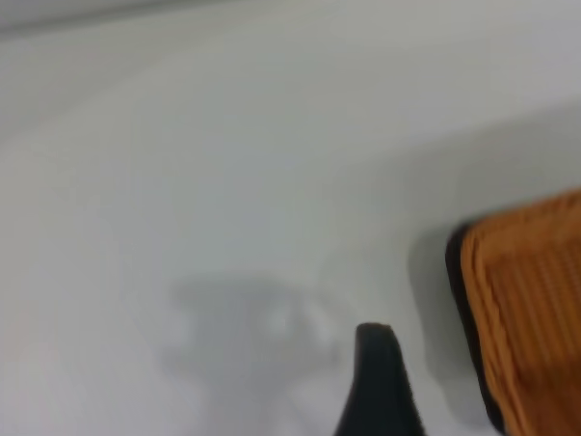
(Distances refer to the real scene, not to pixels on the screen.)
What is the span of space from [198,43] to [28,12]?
177 millimetres

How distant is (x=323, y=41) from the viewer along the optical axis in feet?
2.106

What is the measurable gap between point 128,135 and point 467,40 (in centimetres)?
37.5

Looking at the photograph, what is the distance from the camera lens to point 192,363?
0.587 metres

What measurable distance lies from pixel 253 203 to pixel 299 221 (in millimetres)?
51

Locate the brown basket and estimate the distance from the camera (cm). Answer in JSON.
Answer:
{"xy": [544, 320], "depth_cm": 54.4}

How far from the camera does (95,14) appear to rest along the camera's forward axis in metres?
0.644

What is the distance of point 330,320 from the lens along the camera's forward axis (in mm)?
596

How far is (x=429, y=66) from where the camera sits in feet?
2.094

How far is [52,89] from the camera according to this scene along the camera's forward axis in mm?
629

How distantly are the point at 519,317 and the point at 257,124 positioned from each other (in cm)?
32.1

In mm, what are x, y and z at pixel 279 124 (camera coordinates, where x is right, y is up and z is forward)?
(-11, 98, 625)

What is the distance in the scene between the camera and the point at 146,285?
59.9cm

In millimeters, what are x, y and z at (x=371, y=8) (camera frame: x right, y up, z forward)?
(88, 228, 649)

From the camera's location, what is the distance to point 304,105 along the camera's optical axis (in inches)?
24.78
